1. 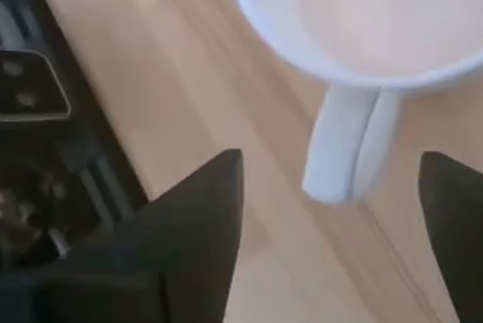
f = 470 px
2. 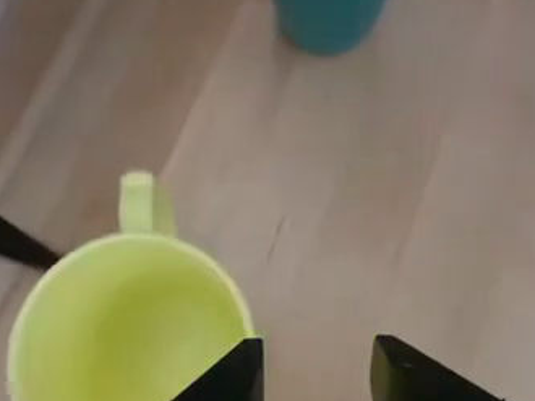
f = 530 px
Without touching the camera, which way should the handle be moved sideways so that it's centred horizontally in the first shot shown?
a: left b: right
a: left
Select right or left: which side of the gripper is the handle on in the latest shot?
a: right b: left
b: left
